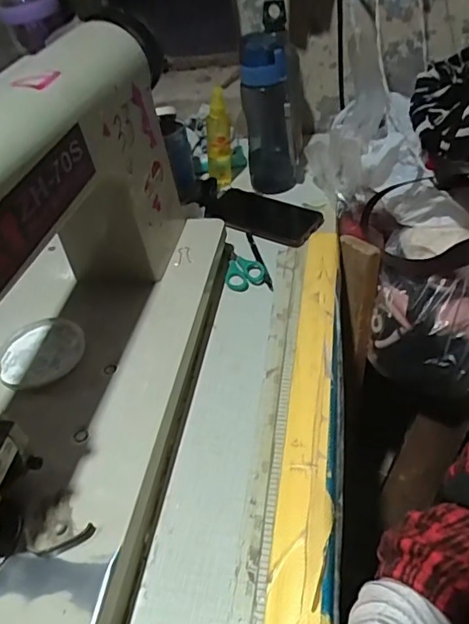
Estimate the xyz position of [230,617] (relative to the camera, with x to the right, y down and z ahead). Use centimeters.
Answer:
(-0.3, 22.6, 36.9)

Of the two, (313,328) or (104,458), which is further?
(313,328)

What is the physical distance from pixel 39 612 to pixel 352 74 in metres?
0.828

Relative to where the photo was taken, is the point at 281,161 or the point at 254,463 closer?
the point at 254,463

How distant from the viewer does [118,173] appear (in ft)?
1.588

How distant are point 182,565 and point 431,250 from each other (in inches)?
20.63

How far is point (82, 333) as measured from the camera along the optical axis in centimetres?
53.4

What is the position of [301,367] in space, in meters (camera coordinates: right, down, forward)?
(0.071, 0.059, 0.530)

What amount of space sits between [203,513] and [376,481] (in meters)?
0.884

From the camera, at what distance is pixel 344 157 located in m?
0.752

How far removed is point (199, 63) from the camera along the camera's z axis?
1064 millimetres

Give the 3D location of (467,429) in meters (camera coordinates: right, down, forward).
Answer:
(0.379, 0.191, 0.811)

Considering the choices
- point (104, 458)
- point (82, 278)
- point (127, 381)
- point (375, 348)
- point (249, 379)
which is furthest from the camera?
point (375, 348)

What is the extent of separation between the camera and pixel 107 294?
599 millimetres

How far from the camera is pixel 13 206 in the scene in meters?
0.336

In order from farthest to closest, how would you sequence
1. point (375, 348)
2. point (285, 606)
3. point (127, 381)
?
point (375, 348), point (127, 381), point (285, 606)

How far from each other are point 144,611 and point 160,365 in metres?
0.209

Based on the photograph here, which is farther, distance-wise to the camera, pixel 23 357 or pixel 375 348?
pixel 375 348

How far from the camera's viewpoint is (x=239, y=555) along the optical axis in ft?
1.312

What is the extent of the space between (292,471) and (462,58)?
2.286 ft

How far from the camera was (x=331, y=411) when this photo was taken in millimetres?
487

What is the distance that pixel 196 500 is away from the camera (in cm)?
43.7

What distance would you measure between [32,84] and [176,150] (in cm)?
39.8
